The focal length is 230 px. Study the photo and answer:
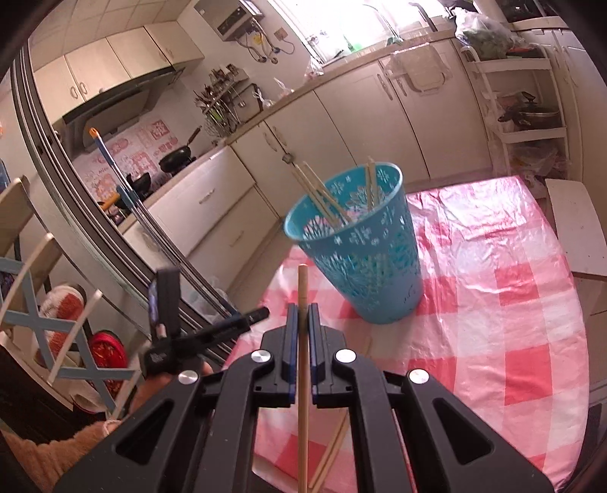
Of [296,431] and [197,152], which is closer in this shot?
[296,431]

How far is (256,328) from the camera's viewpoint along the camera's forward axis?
1.276 feet

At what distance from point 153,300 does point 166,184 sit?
1.13 m

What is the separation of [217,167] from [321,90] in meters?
0.78

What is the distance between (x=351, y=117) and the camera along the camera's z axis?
100.3cm

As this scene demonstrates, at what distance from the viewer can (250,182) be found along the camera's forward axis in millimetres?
1538

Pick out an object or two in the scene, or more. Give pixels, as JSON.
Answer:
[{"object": "single wooden chopstick", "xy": [302, 288]}]

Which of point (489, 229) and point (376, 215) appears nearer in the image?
point (376, 215)

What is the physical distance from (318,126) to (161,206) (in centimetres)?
92.7

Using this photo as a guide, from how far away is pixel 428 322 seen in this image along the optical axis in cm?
23.6

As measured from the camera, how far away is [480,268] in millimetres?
236

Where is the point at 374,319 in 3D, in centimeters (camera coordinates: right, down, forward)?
(8.7, 8.1, 27.0)

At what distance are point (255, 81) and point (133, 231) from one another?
1.46 meters

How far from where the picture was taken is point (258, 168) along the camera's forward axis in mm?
1472

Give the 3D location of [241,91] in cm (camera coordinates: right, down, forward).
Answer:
(-51.4, -133.8, 153.6)

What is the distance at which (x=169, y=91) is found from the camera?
150.4cm

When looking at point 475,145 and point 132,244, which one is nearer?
point 475,145

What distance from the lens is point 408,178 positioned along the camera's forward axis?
111.8 centimetres
